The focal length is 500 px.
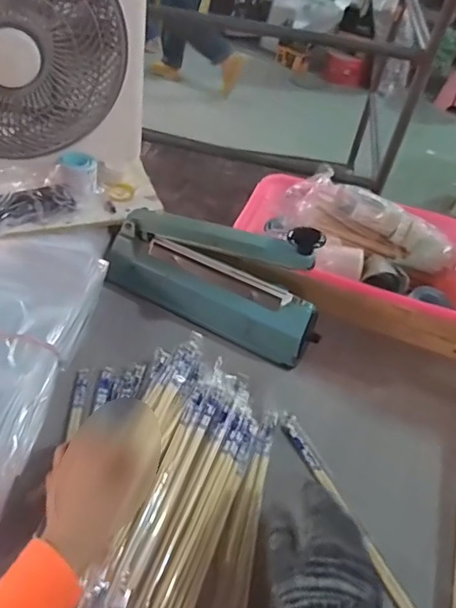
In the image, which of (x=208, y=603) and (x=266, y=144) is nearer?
(x=208, y=603)

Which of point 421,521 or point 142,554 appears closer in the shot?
point 142,554

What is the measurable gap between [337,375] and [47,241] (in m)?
0.446

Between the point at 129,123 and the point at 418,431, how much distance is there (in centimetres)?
59.5

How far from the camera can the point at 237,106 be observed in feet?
8.320

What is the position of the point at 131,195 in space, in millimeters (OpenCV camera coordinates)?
(-160, -180, 797)

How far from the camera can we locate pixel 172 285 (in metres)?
0.711

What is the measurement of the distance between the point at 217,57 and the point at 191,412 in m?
2.220

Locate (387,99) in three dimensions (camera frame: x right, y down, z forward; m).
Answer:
(0.476, -0.627, 1.530)

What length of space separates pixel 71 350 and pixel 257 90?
86.02 inches

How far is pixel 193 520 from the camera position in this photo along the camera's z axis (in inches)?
20.24

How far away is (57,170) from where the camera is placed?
30.65 inches

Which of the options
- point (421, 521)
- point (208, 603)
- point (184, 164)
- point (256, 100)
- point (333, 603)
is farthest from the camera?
point (256, 100)

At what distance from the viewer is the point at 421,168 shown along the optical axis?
240.0cm

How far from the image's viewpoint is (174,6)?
2147 mm

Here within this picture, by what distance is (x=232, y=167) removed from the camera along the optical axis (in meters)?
1.717

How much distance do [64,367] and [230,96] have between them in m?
2.210

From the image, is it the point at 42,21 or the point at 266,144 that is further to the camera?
the point at 266,144

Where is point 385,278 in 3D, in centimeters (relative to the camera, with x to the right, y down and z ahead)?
(24.0, -4.6, 82.3)

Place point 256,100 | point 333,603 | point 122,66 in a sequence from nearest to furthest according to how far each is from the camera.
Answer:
point 333,603 < point 122,66 < point 256,100

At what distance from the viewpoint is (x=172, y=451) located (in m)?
0.548

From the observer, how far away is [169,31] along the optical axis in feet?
7.526

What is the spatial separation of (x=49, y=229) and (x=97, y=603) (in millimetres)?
475
